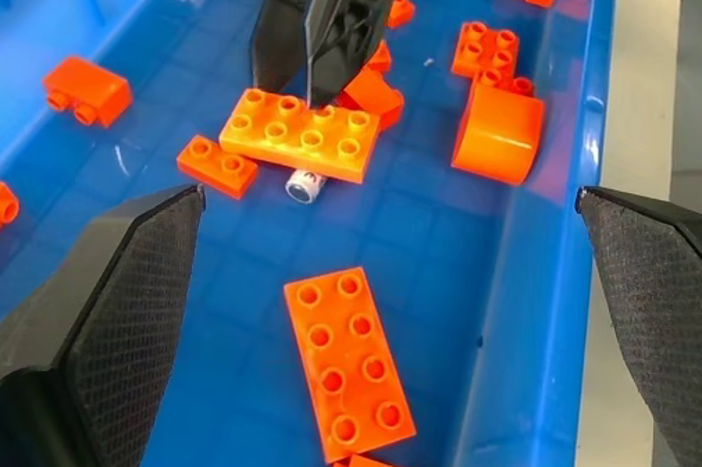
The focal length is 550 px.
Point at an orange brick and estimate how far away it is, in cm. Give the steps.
Pixel: (359, 399)
Edge pixels: (319, 277), (371, 449)
Span in pixels = √((371 − 319)² + (449 − 277)²) = 180 px
True span ≈ 5.9 cm
Depth = focal length × true span ÷ span in pixels = 550 × 5.9 ÷ 180 = 18.0 cm
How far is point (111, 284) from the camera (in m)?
0.065
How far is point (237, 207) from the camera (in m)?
0.226
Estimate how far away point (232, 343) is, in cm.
19.6
